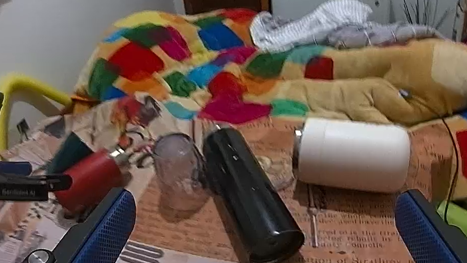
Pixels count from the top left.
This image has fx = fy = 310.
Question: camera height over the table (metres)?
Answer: 0.316 m

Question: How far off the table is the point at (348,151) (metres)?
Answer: 0.071 m

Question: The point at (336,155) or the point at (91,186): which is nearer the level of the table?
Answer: the point at (91,186)

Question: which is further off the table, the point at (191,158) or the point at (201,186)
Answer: the point at (191,158)

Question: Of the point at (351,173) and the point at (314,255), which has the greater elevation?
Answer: the point at (351,173)

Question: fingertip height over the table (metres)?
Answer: 0.215 m

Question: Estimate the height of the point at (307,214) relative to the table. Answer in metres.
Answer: 0.000 m

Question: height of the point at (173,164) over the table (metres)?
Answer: 0.074 m

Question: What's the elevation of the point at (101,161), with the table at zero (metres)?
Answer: 0.052 m

